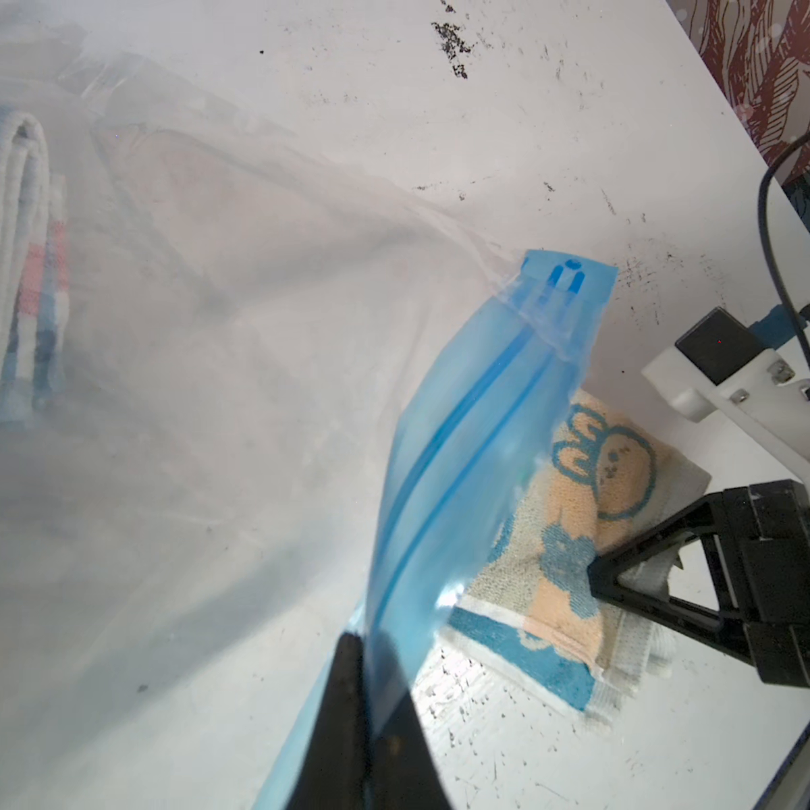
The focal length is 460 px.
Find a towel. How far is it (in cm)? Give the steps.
Location: (533, 626)
Opposite edges: (533, 691), (669, 448)
Span in the image = √((669 - 533)² + (691 - 448)²) = 278 px
Real span ≈ 14.8 cm
Depth = focal length · real span / span in the image = 460 · 14.8 / 278 = 24.5 cm
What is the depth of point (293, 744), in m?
0.196
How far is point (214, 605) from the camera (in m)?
0.200
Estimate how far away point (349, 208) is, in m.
0.274
